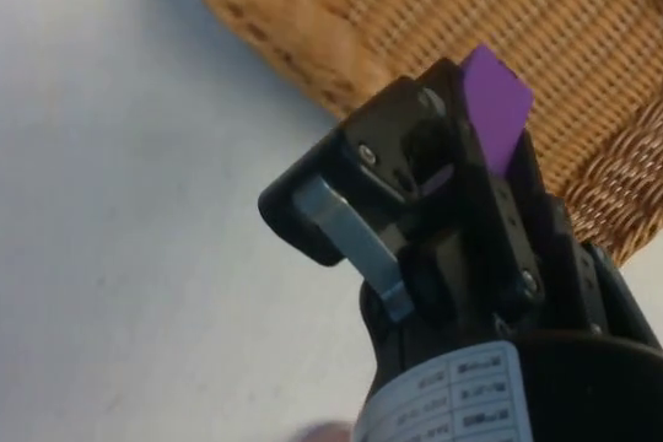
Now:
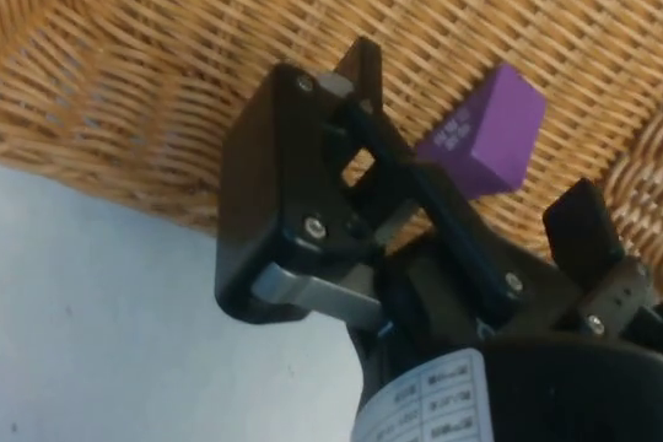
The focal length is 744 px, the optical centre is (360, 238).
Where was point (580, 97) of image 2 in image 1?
[582, 100]
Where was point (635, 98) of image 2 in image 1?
[616, 110]
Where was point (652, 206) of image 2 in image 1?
[618, 189]
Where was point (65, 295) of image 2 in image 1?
[184, 170]
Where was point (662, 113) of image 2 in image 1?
[631, 126]
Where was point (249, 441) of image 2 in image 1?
[276, 334]
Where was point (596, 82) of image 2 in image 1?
[595, 91]
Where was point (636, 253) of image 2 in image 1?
[602, 220]
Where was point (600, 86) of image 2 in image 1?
[597, 95]
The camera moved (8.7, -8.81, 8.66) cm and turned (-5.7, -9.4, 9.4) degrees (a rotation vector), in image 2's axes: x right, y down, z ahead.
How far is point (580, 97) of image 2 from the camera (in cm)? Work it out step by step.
Match in image 1: (582, 100)
Lens distortion: small
With the camera's turn undone = (582, 100) rotated by (5.7, 9.4, -9.4) degrees = (696, -38)
Disparity in y = -38 − 97 = -135 px
Pixels from centre = -38 − 238 = -276 px
Depth = (focal length × move down − pixels from centre × move ahead) / disparity = (744 × (-8.81) − (-276) × 8.66) / (-135) = (-6554.64 − (-2390.16)) / (-135) = -4164.48 / (-135) = 30.8 cm
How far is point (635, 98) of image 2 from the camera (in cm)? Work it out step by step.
Match in image 1: (616, 110)
Lens distortion: small
With the camera's turn undone = (616, 110) rotated by (5.7, 9.4, -9.4) degrees = (737, -35)
Disparity in y = -35 − 98 = -133 px
Pixels from centre = -35 − 238 = -273 px
Depth = (focal length × move down − pixels from centre × move ahead) / disparity = (744 × (-8.81) − (-273) × 8.66) / (-133) = (-6554.64 − (-2364.18)) / (-133) = -4190.46 / (-133) = 31.5 cm
